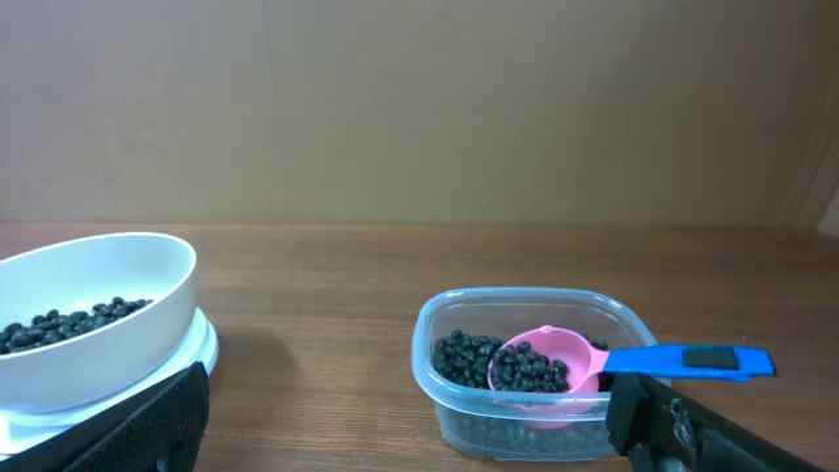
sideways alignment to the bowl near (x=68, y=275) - 301 millimeters to the left
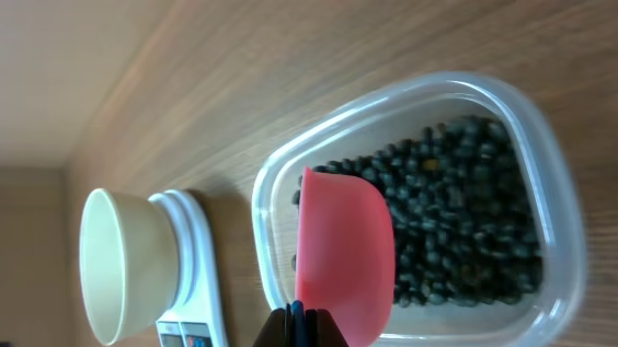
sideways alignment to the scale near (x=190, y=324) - 130 millimeters to the left
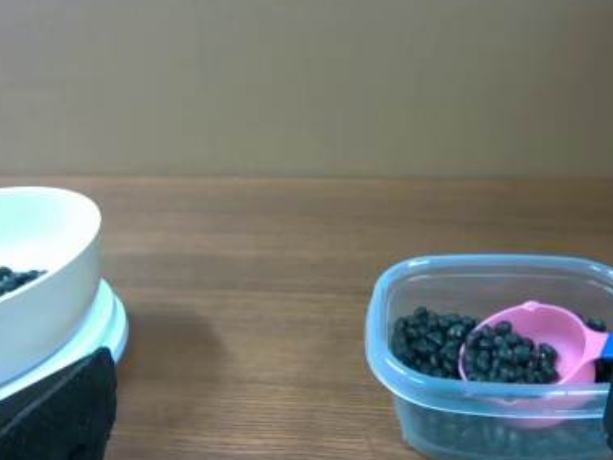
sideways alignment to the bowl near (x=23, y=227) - 258 millimeters to the left
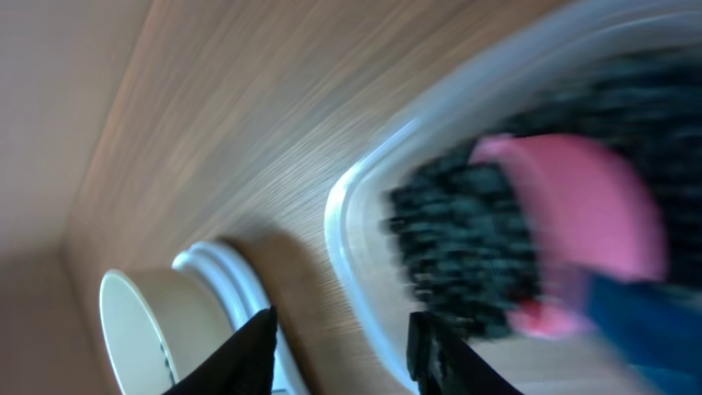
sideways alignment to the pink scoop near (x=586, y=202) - 80 millimeters to the right
